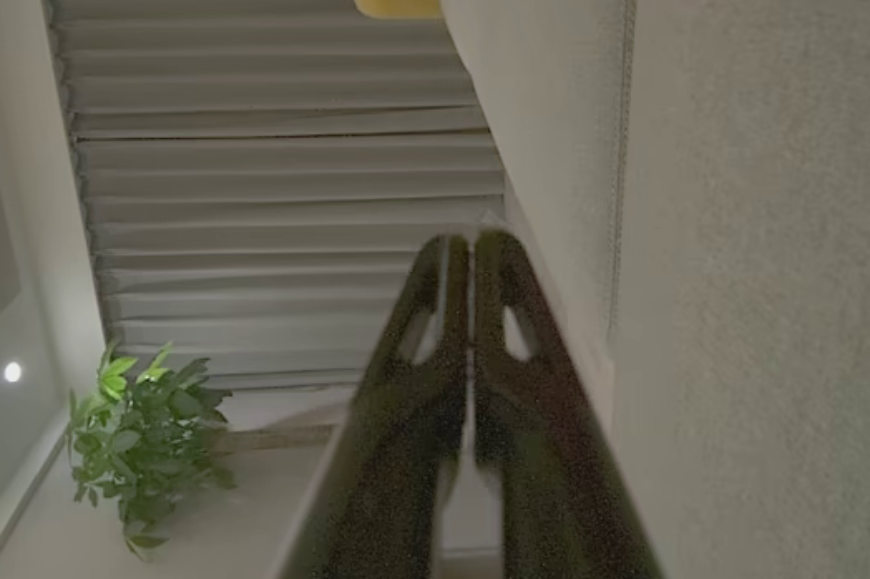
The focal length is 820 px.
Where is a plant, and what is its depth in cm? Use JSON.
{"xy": [148, 425], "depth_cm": 330.4}
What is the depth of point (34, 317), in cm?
397.7
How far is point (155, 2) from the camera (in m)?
3.624
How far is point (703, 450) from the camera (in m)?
0.294
